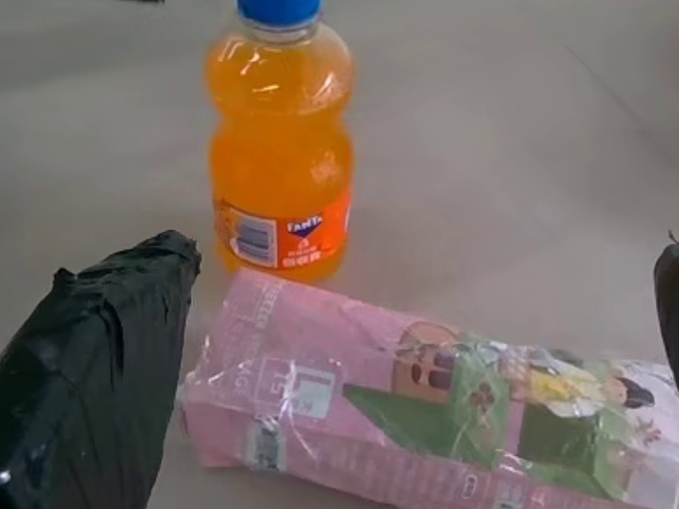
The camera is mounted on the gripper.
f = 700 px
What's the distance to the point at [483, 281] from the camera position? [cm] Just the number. 33.4
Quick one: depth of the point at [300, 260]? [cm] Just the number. 29.3
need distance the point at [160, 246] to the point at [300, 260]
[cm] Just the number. 19.5
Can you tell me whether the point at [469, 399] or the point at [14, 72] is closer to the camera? point at [469, 399]
